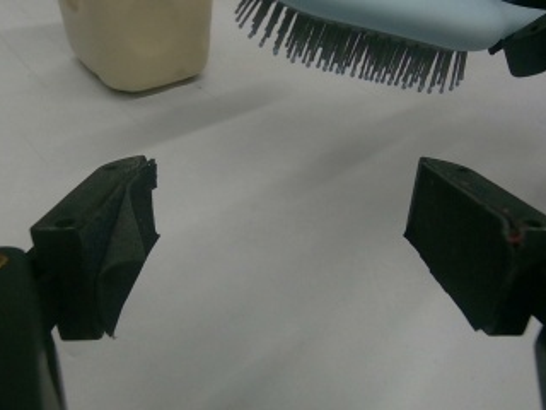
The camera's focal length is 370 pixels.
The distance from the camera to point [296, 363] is 6 inches.
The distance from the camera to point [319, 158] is 9 inches.
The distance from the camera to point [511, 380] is 6 inches.
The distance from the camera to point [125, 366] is 5 inches.
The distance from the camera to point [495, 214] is 3 inches.
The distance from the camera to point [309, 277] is 7 inches.
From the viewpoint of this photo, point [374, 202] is 9 inches away.
